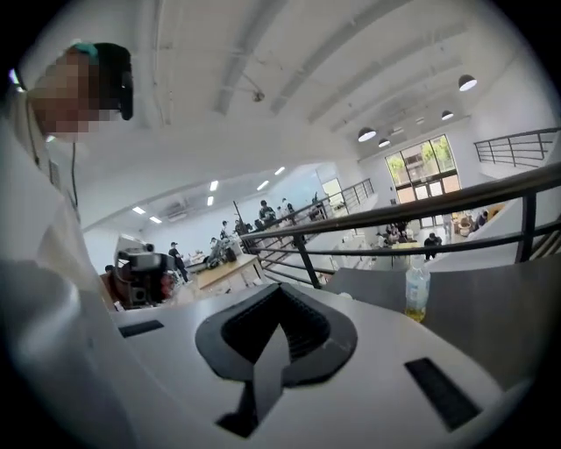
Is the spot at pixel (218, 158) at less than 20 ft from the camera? yes
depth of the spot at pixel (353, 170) about 19.4 ft
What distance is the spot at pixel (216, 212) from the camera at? about 22.2 ft
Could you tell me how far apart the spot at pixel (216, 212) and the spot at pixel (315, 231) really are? about 22.8 ft
